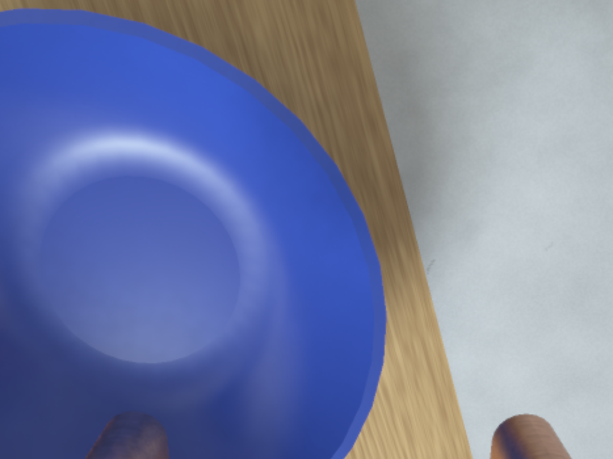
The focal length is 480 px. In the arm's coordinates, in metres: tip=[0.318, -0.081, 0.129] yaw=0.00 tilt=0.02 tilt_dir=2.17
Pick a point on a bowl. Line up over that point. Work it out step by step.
Bowl: at (126, 269)
Going straight down, the gripper lands at: (331, 342)
Offset right in the image ≈ -0.065 m
Offset up in the image ≈ 0.013 m
Image right, in the arm's axes = (cos(yaw), sin(yaw)) = (cos(0.00), sin(0.00)) = (1.000, 0.000)
Image up, in the arm's axes = (-sin(yaw), cos(yaw)) = (0.000, 1.000)
Move = offset right * image right + offset up * image up = -0.065 * (1.000, 0.000) + 0.013 * (0.000, 1.000) = (-0.065, 0.013) m
Goal = tip + move = (0.318, -0.081) + (-0.065, 0.013) = (0.253, -0.068) m
Length of the move = sqrt((-0.065)^2 + 0.013^2) = 0.066 m
Lined up to begin with (within 0.02 m)? 0.066 >= 0.02, so no
